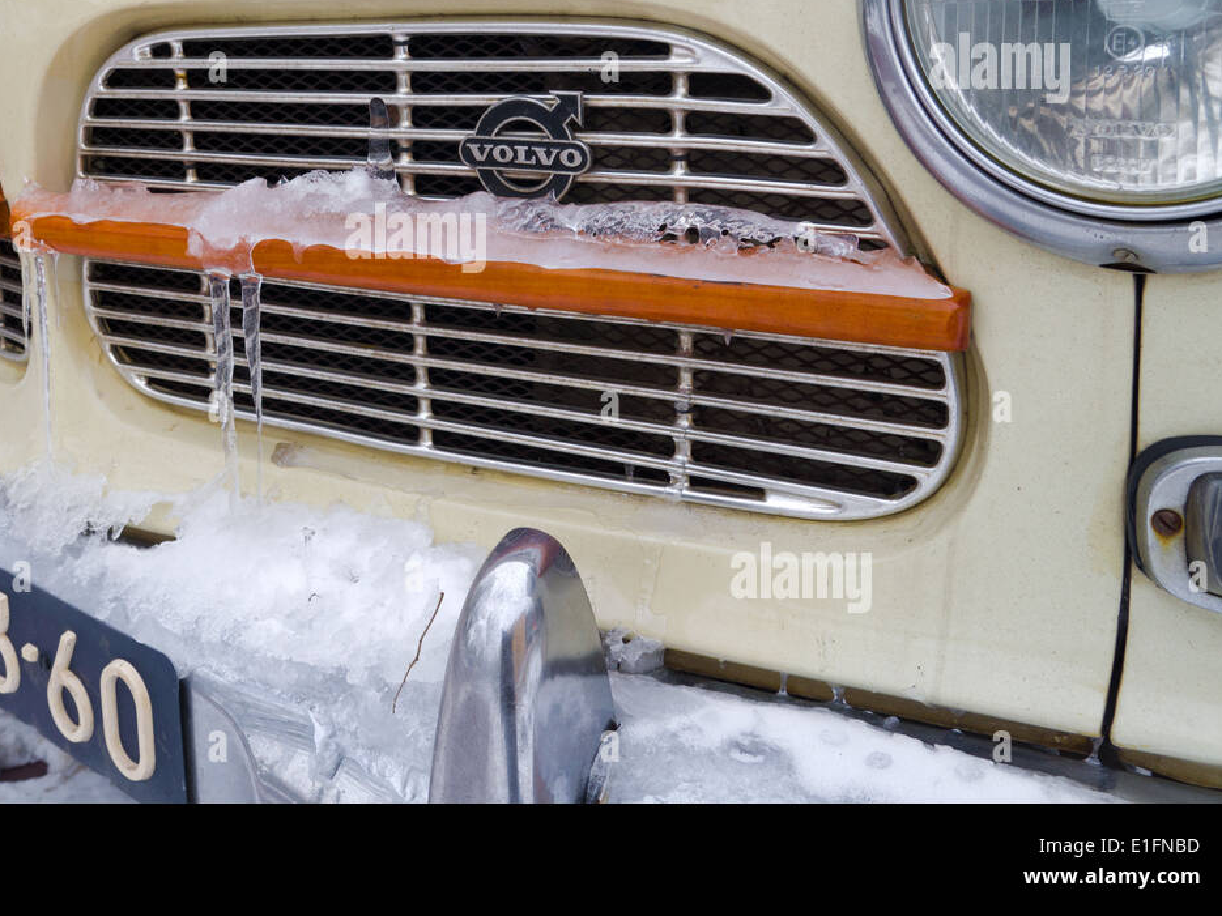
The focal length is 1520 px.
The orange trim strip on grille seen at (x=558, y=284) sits 0.827 meters from the camera.
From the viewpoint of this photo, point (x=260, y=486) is 1.001 meters away.
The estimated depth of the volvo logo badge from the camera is 0.868 meters.
